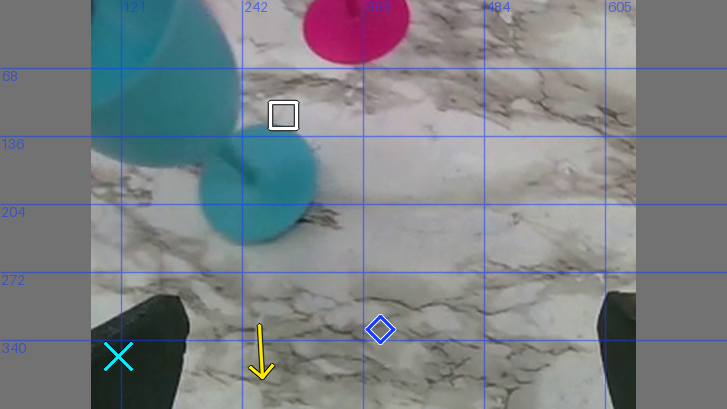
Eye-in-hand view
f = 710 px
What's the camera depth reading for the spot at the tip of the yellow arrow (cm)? 38.5cm.
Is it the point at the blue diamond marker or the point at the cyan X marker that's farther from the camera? The point at the blue diamond marker.
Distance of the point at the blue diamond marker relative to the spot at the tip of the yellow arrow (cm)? 6.9cm.
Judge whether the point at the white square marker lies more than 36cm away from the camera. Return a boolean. True
